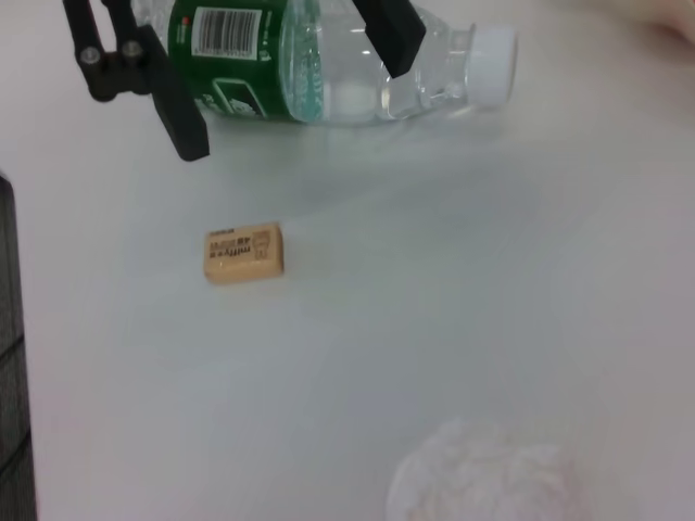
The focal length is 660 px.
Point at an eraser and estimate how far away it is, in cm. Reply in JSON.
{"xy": [244, 253], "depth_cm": 27.6}
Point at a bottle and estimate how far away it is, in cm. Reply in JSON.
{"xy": [327, 55], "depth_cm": 28.7}
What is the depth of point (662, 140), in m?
0.287
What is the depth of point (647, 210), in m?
0.270
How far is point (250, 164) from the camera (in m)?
0.319
